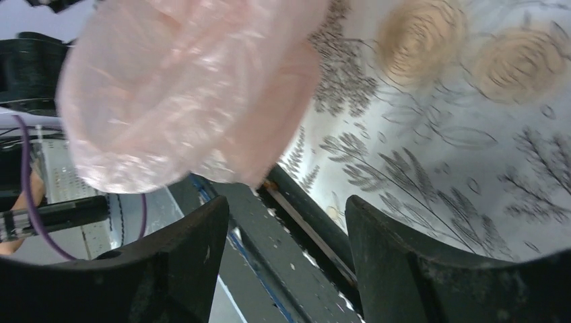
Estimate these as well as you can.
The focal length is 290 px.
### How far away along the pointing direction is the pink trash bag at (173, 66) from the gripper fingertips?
42 mm

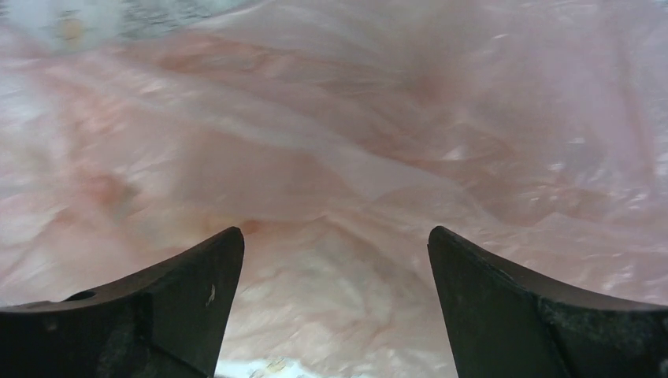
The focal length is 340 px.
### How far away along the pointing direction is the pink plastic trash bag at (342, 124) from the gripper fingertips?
73 mm

